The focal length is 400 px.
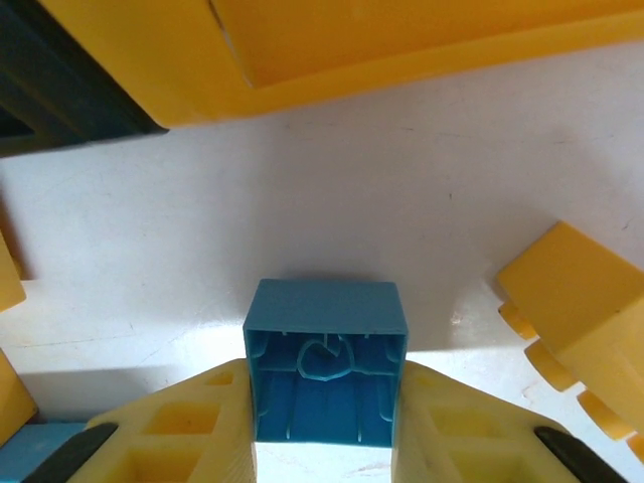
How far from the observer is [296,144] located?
87mm

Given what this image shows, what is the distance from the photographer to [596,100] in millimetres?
79

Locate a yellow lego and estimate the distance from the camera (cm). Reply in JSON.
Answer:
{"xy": [573, 302], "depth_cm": 7.2}

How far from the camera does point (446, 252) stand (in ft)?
0.30

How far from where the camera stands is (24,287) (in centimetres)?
10.8

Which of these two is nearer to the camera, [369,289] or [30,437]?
[369,289]

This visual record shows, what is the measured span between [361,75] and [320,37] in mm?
29

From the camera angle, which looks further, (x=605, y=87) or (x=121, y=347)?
(x=121, y=347)

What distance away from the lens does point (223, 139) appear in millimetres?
89

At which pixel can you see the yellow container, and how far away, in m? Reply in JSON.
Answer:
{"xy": [404, 41], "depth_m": 0.076}

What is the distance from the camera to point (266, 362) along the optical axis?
8.8 cm

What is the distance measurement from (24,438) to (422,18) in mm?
152

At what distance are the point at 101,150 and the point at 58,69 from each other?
0.05 meters

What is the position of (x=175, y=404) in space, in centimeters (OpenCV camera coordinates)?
(-2.6, 2.9, 7.1)

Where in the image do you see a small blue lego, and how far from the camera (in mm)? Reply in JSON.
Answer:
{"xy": [327, 331], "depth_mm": 77}

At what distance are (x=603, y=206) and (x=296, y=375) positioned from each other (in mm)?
80

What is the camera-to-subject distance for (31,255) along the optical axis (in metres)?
0.10

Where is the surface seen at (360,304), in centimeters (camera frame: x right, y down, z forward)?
(0.9, 1.4, 8.5)

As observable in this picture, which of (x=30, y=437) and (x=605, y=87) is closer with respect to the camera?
(x=605, y=87)

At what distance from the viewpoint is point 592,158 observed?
0.08 metres
